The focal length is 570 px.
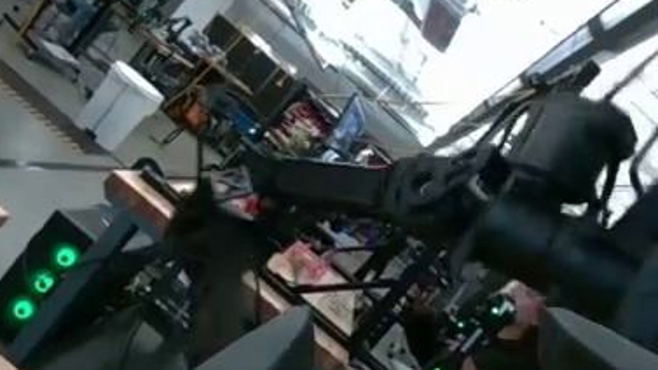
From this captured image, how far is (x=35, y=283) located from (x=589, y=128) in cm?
190.5

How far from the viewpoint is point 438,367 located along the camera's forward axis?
1.63 m

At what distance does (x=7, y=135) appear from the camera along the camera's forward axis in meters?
3.48

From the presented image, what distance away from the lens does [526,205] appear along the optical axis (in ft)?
1.21

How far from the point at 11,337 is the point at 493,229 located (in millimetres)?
1909

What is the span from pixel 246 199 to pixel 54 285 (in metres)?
1.19

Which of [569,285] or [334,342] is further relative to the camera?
[334,342]

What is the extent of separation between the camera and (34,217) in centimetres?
283.5

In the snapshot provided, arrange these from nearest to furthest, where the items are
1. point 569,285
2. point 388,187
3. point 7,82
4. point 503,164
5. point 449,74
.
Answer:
point 569,285
point 503,164
point 388,187
point 7,82
point 449,74

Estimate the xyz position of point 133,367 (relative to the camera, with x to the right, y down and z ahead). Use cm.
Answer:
(-68.6, 64.5, 201.0)

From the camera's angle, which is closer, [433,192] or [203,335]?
[433,192]

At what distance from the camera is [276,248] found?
0.58 metres

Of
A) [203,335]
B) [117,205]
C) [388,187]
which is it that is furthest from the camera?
[117,205]

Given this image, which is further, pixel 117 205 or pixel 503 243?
pixel 117 205

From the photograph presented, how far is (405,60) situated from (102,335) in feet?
11.85

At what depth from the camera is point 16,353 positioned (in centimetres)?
157.4

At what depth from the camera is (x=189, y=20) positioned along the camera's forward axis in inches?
204.66

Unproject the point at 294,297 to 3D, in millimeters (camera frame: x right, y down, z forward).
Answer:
(-93, 311, 1553)

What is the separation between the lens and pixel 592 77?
59.19 inches

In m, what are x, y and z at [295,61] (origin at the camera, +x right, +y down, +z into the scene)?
(-0.272, -1.062, 5.093)

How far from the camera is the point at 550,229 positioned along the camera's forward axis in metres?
0.35

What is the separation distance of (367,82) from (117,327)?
3359mm

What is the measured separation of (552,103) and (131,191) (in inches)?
48.97
